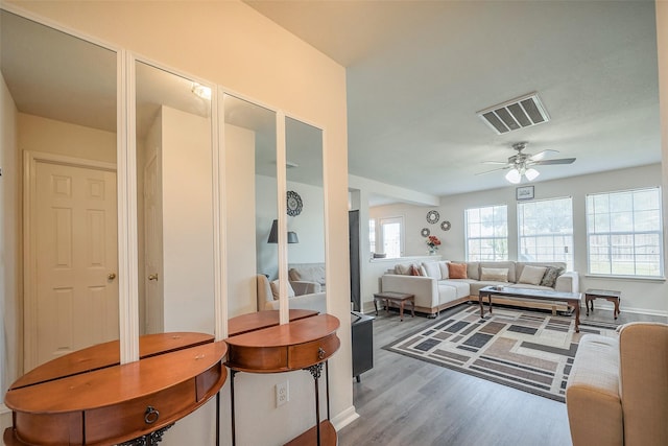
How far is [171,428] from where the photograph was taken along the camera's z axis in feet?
4.19

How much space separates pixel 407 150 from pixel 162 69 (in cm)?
321

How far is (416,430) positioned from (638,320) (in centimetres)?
481

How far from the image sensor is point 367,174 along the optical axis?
5.17 meters

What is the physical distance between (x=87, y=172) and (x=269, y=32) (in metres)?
1.27

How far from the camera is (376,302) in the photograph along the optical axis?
5.23 metres

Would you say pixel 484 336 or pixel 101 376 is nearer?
pixel 101 376

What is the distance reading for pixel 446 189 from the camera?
657 cm

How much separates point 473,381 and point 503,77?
2.59 metres

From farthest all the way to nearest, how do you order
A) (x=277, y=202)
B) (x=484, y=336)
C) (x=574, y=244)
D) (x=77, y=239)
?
(x=574, y=244)
(x=484, y=336)
(x=277, y=202)
(x=77, y=239)

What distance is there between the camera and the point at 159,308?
1.32 metres

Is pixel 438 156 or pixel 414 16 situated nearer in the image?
pixel 414 16

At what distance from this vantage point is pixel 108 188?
1158 millimetres

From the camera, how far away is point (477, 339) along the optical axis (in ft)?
11.7

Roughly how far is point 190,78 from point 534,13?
193 centimetres

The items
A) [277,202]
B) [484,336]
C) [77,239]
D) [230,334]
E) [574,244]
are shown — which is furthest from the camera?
[574,244]

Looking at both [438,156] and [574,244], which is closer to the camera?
[438,156]

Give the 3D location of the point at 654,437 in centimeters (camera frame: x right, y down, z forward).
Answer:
(137, 92, 120)

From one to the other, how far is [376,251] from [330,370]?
7.37 meters

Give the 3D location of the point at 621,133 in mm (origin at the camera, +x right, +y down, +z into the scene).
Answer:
(3431, -1071, 3346)

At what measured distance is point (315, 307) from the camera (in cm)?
188

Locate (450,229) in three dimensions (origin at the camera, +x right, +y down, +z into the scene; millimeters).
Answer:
(3012, 162, 7258)

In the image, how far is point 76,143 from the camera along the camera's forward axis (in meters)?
1.11
